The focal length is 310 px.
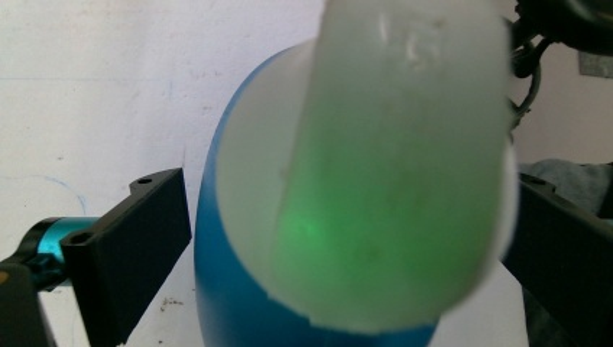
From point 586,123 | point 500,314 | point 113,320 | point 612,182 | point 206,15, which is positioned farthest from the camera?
point 586,123

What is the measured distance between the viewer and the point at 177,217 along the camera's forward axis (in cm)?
9.4

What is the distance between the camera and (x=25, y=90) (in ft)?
0.734

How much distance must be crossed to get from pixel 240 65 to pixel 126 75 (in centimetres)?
8.4

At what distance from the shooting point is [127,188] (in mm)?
216

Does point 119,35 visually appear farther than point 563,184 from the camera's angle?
No

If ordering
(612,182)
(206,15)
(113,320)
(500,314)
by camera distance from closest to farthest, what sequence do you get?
1. (113,320)
2. (500,314)
3. (206,15)
4. (612,182)

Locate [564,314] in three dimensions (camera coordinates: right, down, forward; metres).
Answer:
(0.059, 0.032, 0.072)

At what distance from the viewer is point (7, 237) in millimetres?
206

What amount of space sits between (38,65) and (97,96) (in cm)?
5.0

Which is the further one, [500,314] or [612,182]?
[612,182]

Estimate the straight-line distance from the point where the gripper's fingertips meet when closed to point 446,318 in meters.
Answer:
0.161

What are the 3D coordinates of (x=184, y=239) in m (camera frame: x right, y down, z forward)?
(-0.039, 0.021, 0.100)

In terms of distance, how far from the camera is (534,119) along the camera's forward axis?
0.925 m

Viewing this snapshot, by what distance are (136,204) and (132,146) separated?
170mm

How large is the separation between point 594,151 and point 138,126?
1.196 metres

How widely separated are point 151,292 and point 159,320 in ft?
0.502

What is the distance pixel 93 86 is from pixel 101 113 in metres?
0.023

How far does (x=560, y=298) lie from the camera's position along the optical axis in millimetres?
73

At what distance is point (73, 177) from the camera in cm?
21.5

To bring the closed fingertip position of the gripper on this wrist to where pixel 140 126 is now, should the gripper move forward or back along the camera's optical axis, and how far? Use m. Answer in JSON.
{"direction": "forward", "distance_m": 0.110}

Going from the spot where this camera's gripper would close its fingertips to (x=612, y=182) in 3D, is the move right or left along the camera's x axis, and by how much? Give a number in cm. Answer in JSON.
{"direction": "right", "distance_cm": 32.3}

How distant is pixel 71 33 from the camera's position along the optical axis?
23.4cm

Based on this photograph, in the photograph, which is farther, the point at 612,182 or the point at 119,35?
the point at 612,182

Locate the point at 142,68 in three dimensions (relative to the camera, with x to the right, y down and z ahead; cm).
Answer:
(-12.2, -7.8, 23.1)

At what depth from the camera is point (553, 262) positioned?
7.5 cm

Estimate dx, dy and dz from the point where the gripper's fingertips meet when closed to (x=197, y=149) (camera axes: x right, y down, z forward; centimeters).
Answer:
(-8.7, -2.4, 11.0)
